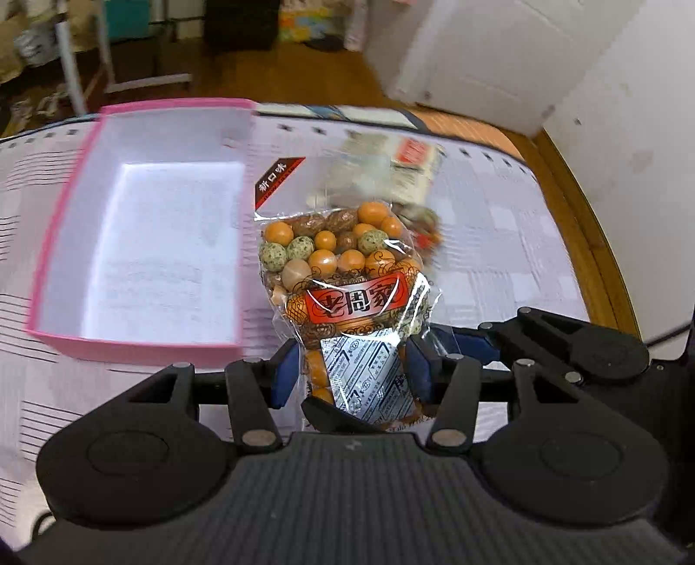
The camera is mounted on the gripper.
- How far does point (454, 56) sit from point (211, 292), in metres?
- About 1.341 meters, straight-line.
- Answer this for the image: the held bag closer to the camera than point (125, 147)? True or false? If it isn't there, say 'NOT_FOUND'.
- true
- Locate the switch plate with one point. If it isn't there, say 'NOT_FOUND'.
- NOT_FOUND
- Point (375, 74) further away than point (481, 530)? True or false?
- true
- Give the pixel coordinates of a striped bed cover. If it isn't there, say 'NOT_FOUND'.
- (499, 244)
